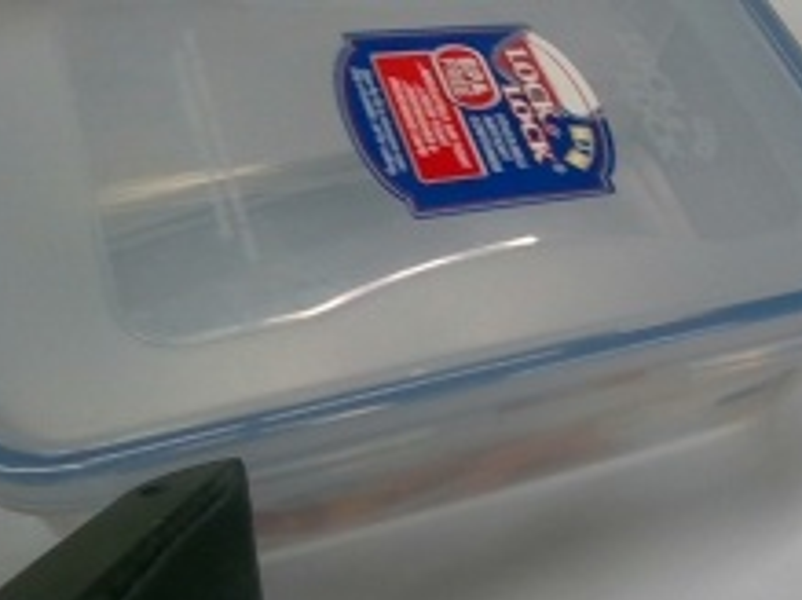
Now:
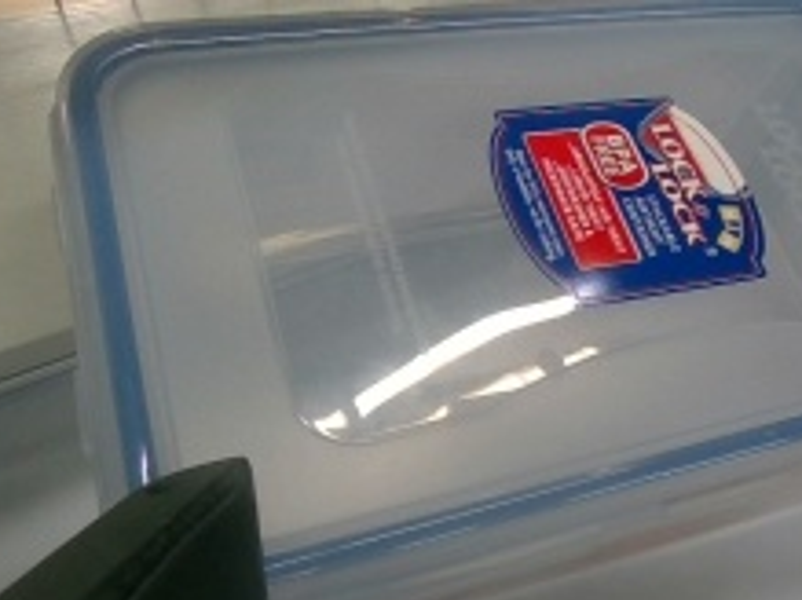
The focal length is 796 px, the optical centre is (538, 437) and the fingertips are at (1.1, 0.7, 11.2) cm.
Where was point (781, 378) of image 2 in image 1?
[634, 294]
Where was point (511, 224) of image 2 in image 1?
[353, 140]
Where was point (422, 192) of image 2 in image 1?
[265, 114]
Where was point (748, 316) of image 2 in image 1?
[596, 230]
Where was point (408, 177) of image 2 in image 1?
[249, 98]
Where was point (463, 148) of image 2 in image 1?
[308, 68]
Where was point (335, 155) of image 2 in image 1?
[171, 70]
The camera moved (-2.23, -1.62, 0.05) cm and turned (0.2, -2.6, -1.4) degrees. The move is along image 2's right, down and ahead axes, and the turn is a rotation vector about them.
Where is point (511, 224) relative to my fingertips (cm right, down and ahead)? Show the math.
In image 1: (353, 140)
Lens distortion: small
With the camera's turn undone = (353, 140) rotated by (-0.2, 2.6, 1.4) degrees = (398, 142)
Disparity in x = 398 − 511 = -113 px
Pixels from centre = 398 − 538 = -140 px
Depth = (focal length × move right − pixels from centre × move ahead) / disparity = (796 × (-2.23) − (-140) × 0.05) / (-113) = (-1775.08 − (-7)) / (-113) = -1768.08 / (-113) = 15.6 cm
Right of the camera = (x − centre x) × depth / focal length = (511 − 538) × 15.6 / 796 = -0.5 cm
Down from the camera = (y − centre y) × depth / focal length = (224 − 437) × 15.6 / 796 = -4.2 cm
Offset = (right, down, depth) − fingertips = (-0.5, -4.2, 15.6) − (1.1, 0.7, 11.2) = (-1.6, -4.9, 4.4) cm
Would closing now pinch that exact spot? no
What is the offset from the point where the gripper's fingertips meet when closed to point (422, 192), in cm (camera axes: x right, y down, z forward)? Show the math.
In image 1: (265, 114)
Lens distortion: small
With the camera's turn undone = (265, 114) rotated by (-0.2, 2.6, 1.4) degrees = (313, 116)
Disparity in x = 313 − 422 = -109 px
Pixels from centre = 313 − 538 = -225 px
Depth = (focal length × move right − pixels from centre × move ahead) / disparity = (796 × (-2.23) − (-225) × 0.05) / (-109) = (-1775.08 − (-11.25)) / (-109) = -1763.83 / (-109) = 16.2 cm
Right of the camera = (x − centre x) × depth / focal length = (422 − 538) × 16.2 / 796 = -2.4 cm
Down from the camera = (y − centre y) × depth / focal length = (192 − 437) × 16.2 / 796 = -5.0 cm
Offset = (right, down, depth) − fingertips = (-2.4, -5.0, 16.2) − (1.1, 0.7, 11.2) = (-3.5, -5.7, 5.0) cm
Would closing now pinch that exact spot? no
